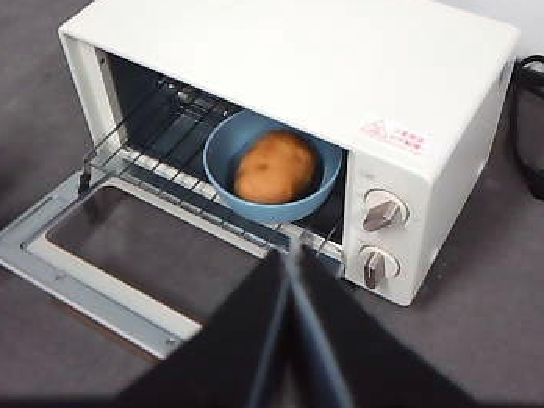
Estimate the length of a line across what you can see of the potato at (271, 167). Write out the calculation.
Physical size ≈ 6.2 cm
Edge pixels: (245, 154), (309, 187)
Apparent size = sqrt((309 - 245)^2 + (187 - 154)^2) = 72 px
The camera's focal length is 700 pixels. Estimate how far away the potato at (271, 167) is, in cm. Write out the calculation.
Distance from the camera = focal length * physical size / apparent size = 700 * 6.2 / 72 = 60.3 cm
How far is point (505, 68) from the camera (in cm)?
61.6
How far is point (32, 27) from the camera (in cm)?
96.5
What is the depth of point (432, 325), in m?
0.65
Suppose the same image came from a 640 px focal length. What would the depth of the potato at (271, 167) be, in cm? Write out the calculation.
Distance from the camera = focal length * physical size / apparent size = 640 * 6.2 / 72 = 55.1 cm
